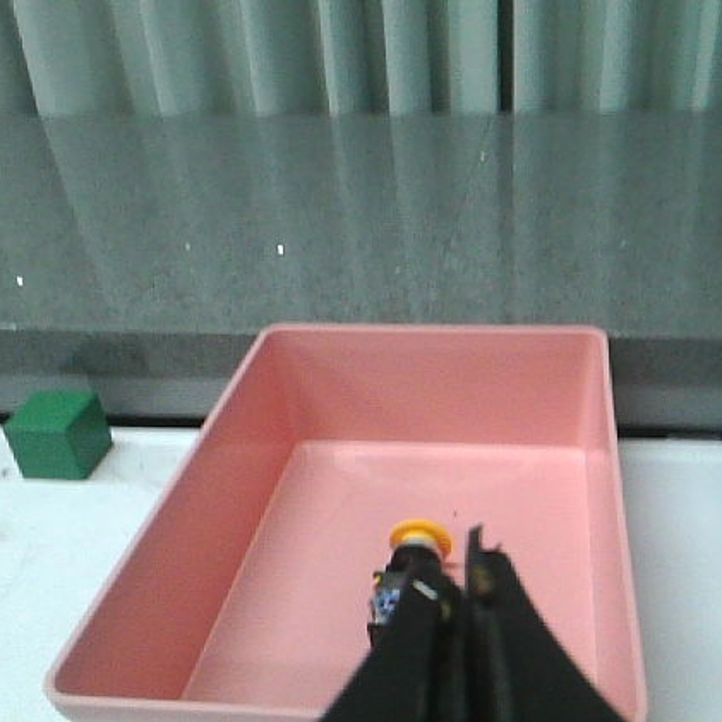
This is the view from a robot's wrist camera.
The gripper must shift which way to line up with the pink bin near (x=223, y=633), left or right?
left
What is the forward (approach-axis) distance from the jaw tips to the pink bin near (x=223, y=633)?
~31.2 centimetres
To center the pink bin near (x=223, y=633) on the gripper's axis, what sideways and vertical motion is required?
left by 13.4 centimetres, then down by 23.3 centimetres
